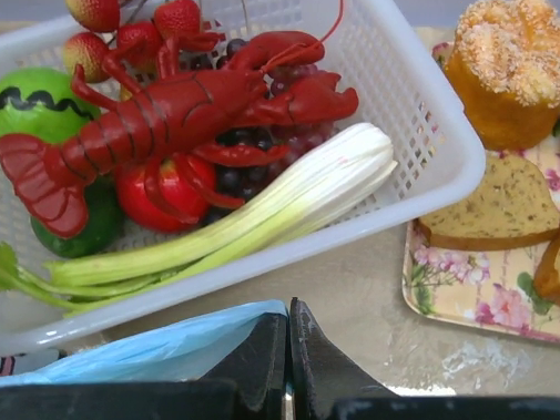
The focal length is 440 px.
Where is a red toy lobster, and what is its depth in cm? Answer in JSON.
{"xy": [175, 115], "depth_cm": 29.2}
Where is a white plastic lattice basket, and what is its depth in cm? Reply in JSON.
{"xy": [379, 57], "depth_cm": 35.6}
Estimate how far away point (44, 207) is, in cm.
28.2
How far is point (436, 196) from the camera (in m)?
0.274
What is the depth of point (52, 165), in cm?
27.9
